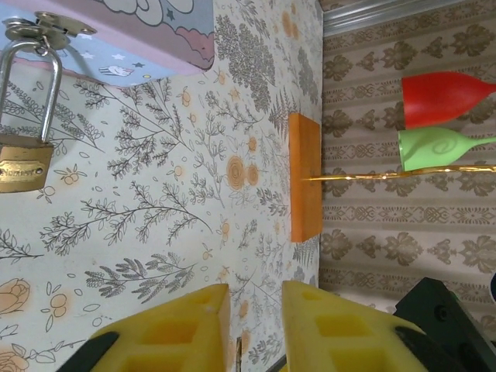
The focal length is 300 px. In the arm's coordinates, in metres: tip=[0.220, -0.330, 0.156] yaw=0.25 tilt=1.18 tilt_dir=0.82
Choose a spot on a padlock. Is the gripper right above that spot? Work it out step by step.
Padlock: at (25, 155)
Going straight down, the gripper lands at: (18, 263)
Error right in the picture ~ -0.009 m, after correcting for the viewing angle (in raw pixels, the point is right of the landing spot)
Error up in the picture ~ 0.054 m
Picture right, in the arm's axes = (cos(yaw), sin(yaw)) = (cos(0.25), sin(0.25)) = (0.969, 0.247)
Picture up, in the arm's axes = (-sin(yaw), cos(yaw)) = (-0.247, 0.969)
Move = error right * picture right + error up * picture up = -0.009 * (0.969, 0.247) + 0.054 * (-0.247, 0.969) = (-0.022, 0.050) m
Target = tip + move = (0.220, -0.330) + (-0.022, 0.050) = (0.198, -0.280) m
Length of the move = sqrt((-0.022)**2 + 0.050**2) = 0.055 m
Lined up (within 0.02 m)? 0.055 >= 0.02, so no
